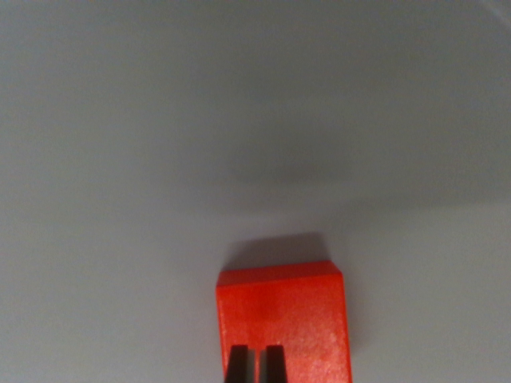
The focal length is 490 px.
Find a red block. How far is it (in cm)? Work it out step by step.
Pixel: (290, 306)
Edge pixels: (220, 331), (346, 321)
Span in the image = √((346 - 220)² + (331 - 321)²) = 126 px
Real span ≈ 4.5 cm
Distance = focal length × real span / span in the image = 490 × 4.5 / 126 = 17.5 cm
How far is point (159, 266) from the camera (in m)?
0.187
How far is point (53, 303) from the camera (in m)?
0.186
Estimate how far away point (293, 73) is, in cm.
18.3
